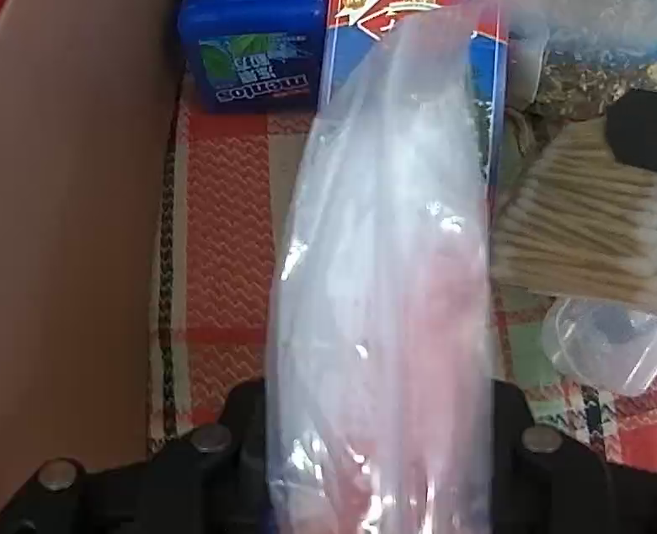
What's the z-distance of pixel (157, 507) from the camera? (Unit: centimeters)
6.9 cm

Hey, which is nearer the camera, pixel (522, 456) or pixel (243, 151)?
pixel (522, 456)

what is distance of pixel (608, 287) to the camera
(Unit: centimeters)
11.4 cm

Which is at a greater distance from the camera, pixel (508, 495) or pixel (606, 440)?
pixel (606, 440)

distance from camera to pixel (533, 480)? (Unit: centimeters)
7.5 cm

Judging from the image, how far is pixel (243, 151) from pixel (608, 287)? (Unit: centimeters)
15.4 cm

